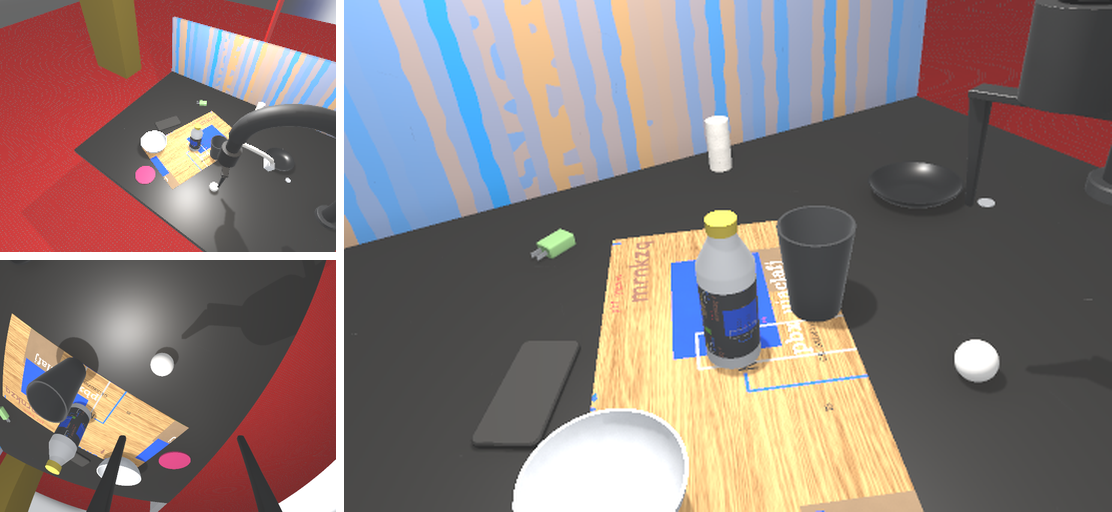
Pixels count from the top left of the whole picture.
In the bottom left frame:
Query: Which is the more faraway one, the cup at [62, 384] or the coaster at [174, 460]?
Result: coaster
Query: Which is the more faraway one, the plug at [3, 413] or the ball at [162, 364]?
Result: plug
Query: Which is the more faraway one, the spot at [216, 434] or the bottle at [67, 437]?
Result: spot at [216, 434]
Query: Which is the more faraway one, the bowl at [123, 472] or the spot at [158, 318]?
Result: bowl at [123, 472]
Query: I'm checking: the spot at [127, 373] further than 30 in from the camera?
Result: no
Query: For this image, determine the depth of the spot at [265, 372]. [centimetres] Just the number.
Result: 32.1
